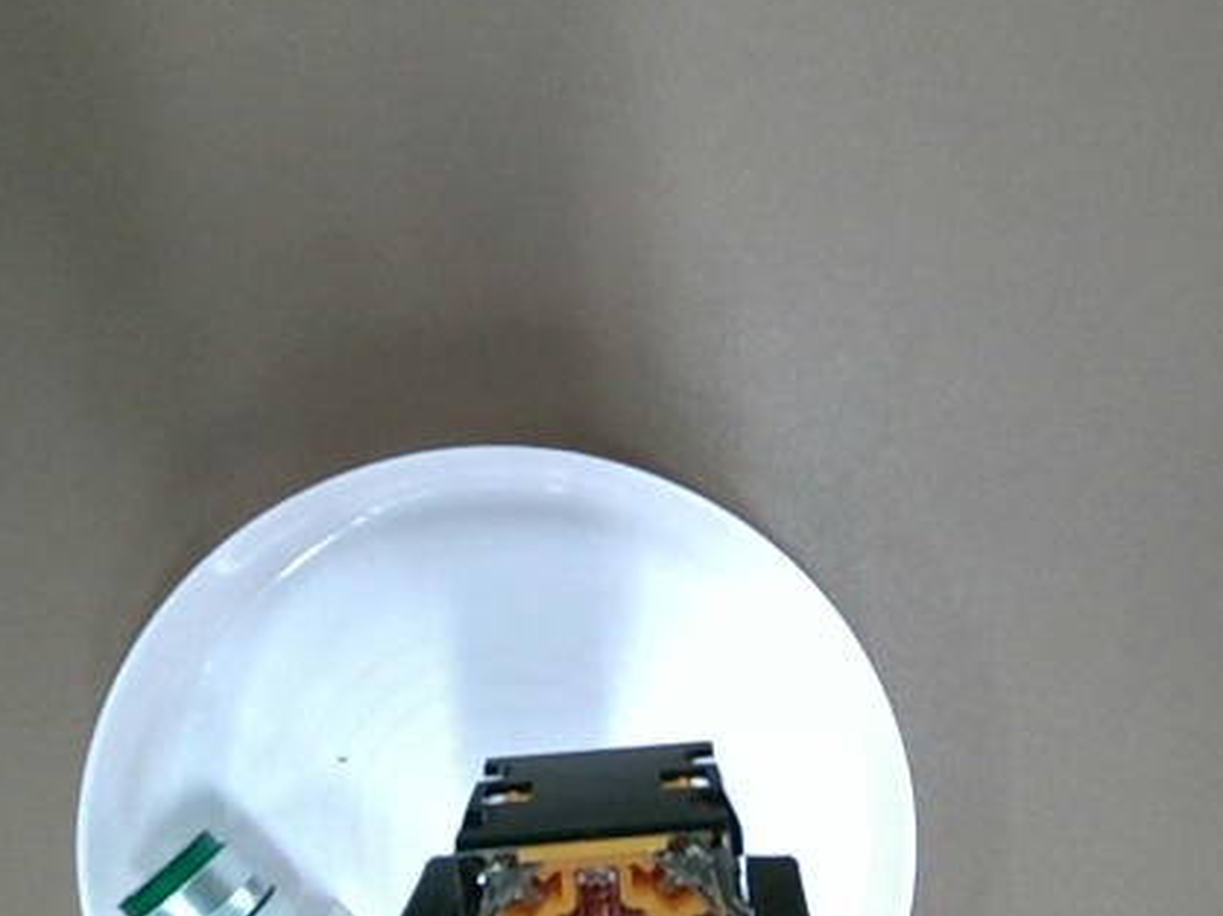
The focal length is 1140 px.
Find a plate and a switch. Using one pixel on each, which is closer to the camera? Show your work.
Plate: at (536, 618), depth ≈ 25.7 cm
Switch: at (598, 888), depth ≈ 13.9 cm
Comparison: 13.9 < 25.7
Closer: switch
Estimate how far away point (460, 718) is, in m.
0.259
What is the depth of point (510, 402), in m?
0.258
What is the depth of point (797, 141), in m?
0.255
